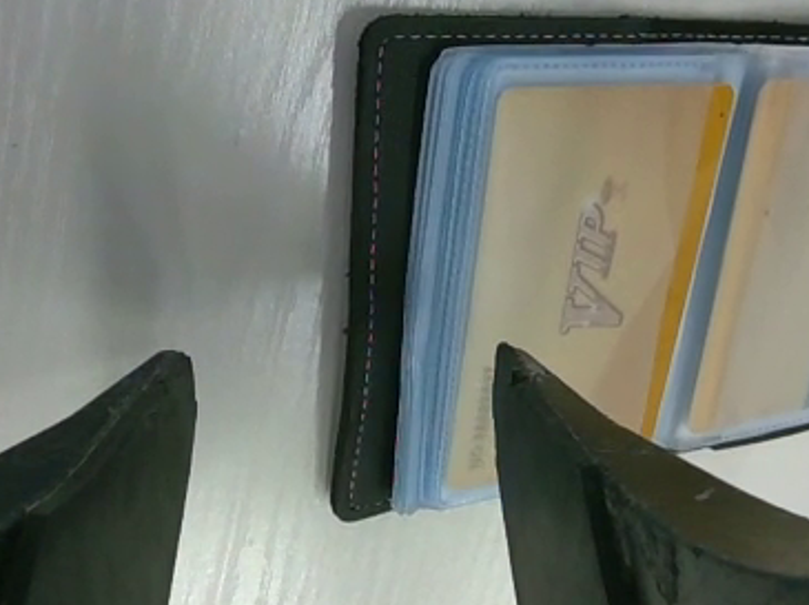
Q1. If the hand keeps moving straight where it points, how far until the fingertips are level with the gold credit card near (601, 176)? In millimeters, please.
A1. The gold credit card near (601, 176) is 36 millimeters ahead.

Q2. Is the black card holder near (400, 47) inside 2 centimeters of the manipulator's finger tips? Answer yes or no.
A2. No

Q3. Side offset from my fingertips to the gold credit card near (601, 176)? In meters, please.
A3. 0.049 meters to the right or so.

